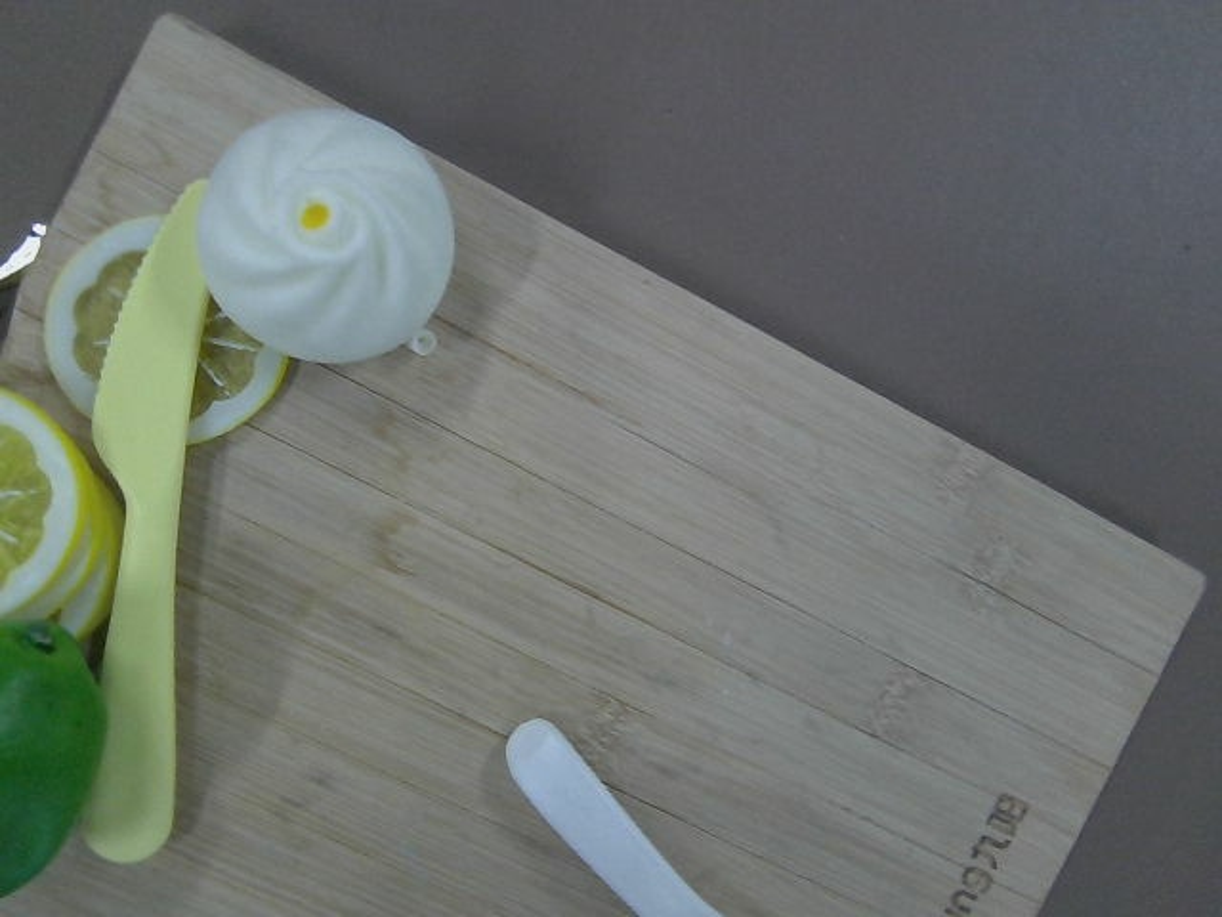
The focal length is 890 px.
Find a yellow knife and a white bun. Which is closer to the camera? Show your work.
Yellow knife: pixel (144, 574), depth ≈ 21.7 cm
White bun: pixel (329, 234), depth ≈ 19.0 cm
Comparison: 19.0 < 21.7
Closer: white bun
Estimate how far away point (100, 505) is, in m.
0.215
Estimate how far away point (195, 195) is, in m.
0.218
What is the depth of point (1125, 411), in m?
0.265
